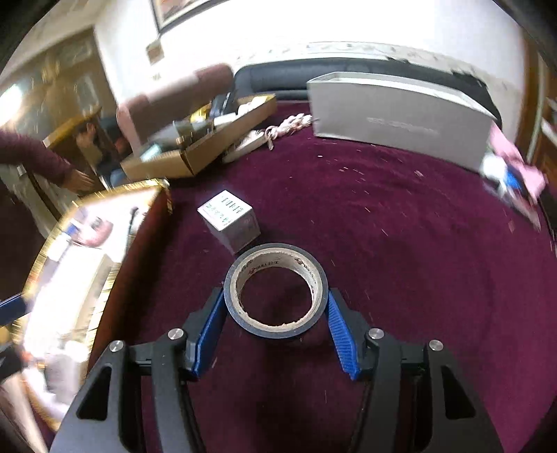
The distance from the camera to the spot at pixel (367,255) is 17 centimeters.
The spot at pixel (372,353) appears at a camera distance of 7 centimeters.
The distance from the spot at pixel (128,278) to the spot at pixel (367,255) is 22 centimeters.
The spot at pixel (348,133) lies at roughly 30 centimeters from the camera.
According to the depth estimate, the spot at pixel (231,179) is 28 centimeters from the camera.
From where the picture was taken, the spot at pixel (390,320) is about 13 centimeters away.
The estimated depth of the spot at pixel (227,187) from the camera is 27 centimeters.
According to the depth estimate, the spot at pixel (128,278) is 17 centimeters from the camera.
